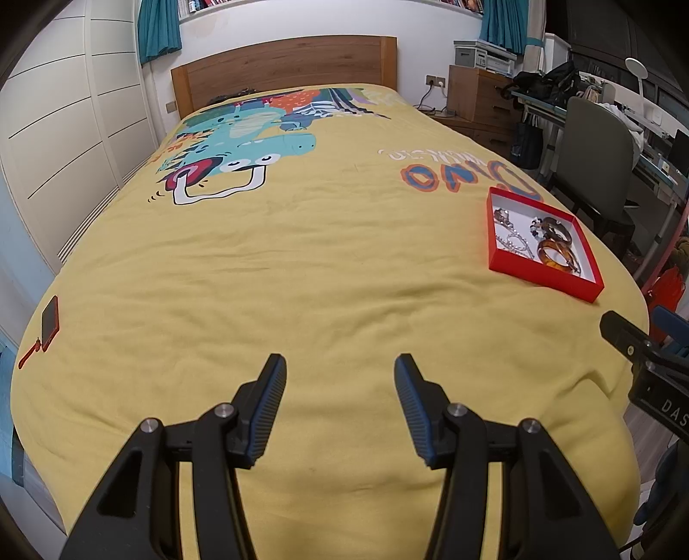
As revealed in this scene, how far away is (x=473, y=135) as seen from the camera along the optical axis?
4.837 ft

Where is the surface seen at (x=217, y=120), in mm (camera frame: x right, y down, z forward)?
(-666, -914, 1101)

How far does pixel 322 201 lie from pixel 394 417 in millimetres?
361

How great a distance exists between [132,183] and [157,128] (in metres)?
1.228

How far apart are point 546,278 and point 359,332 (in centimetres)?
27.8

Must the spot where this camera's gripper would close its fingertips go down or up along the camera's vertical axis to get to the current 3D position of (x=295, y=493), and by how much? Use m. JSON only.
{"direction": "down", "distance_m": 0.131}

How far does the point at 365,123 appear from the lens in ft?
2.815

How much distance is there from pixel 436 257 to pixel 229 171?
0.532 m

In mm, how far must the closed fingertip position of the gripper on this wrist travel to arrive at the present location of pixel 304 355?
138

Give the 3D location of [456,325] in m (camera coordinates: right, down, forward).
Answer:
(0.125, 0.038, 0.266)

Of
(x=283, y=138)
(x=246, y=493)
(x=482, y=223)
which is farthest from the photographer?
(x=283, y=138)

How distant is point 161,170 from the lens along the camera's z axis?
27.82 inches

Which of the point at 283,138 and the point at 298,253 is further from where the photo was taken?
the point at 283,138

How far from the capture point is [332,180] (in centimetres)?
49.1

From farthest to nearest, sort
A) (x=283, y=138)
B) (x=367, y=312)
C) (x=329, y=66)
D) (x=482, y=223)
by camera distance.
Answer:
(x=329, y=66), (x=283, y=138), (x=482, y=223), (x=367, y=312)

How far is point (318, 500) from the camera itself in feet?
0.535

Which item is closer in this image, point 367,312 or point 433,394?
point 433,394

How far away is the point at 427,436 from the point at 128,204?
885 mm

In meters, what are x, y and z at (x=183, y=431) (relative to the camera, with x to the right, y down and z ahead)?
(-0.053, 0.047, 0.068)

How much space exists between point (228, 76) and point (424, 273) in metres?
1.896

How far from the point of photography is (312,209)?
16.83 inches

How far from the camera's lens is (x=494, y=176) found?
520 mm

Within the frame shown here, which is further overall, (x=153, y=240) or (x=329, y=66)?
(x=329, y=66)

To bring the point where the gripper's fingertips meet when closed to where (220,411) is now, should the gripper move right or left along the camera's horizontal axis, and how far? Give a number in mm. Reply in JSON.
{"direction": "left", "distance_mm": 39}

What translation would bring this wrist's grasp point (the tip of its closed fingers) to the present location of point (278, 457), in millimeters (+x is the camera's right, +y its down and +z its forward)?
(-53, 108, 59)

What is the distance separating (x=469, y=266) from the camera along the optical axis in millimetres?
329

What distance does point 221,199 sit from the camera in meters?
0.480
